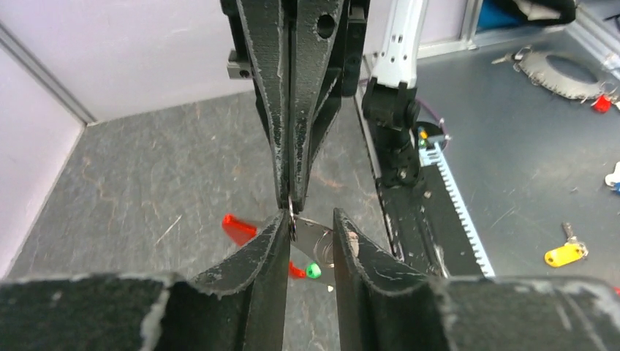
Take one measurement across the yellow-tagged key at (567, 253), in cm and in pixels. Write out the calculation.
Physical size ≈ 5.4 cm
Endpoints: (546, 262), (583, 247)
Size in pixels = √((583 − 546)² + (262 − 247)²) = 40 px
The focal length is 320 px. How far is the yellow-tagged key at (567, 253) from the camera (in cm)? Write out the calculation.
Distance from the camera = focal length × physical size ÷ size in pixels = 320 × 5.4 ÷ 40 = 43.2 cm
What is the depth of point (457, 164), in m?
0.558
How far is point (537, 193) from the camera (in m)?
0.499
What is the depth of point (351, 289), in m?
0.076
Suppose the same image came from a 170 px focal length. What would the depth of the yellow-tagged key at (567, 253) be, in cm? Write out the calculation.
Distance from the camera = focal length × physical size ÷ size in pixels = 170 × 5.4 ÷ 40 = 23.0 cm
